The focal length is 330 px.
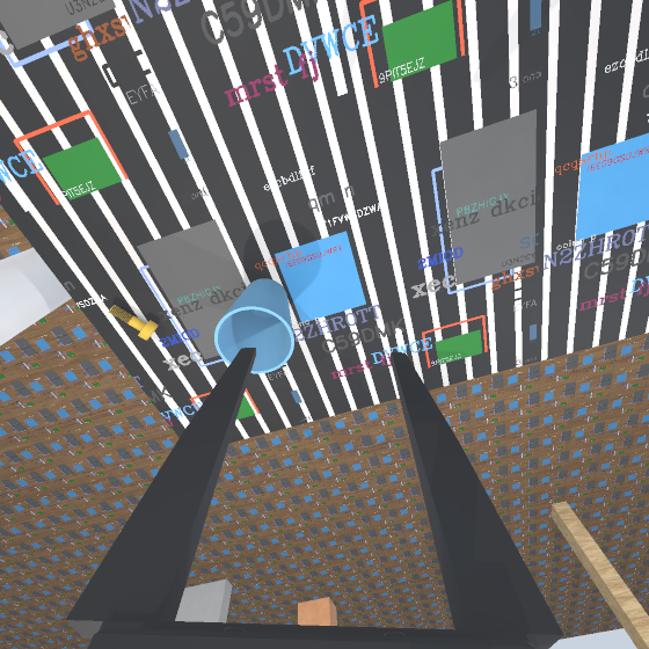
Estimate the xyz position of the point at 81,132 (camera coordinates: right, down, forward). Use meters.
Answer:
(-0.224, -0.177, 0.303)

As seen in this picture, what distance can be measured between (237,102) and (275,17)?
70mm

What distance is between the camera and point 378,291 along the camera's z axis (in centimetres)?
39.5

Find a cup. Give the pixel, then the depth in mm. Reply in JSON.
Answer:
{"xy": [257, 326], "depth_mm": 383}

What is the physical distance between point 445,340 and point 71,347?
1.486 meters

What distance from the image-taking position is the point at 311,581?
2.355 meters

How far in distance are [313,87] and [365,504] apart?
6.886 ft

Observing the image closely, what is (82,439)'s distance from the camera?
158.0 cm

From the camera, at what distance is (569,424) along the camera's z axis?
5.546 ft

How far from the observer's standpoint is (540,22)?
0.280 metres

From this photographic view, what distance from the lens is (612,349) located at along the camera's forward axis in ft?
4.809

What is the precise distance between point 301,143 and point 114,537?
2537 millimetres

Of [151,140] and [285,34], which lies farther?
[151,140]

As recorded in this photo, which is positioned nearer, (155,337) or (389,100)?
(389,100)

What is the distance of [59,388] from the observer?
1427 mm

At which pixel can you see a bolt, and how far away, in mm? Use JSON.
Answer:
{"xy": [135, 321], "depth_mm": 382}

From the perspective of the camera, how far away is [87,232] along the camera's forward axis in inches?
13.63

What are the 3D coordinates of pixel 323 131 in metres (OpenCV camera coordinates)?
(-0.001, -0.183, 0.312)
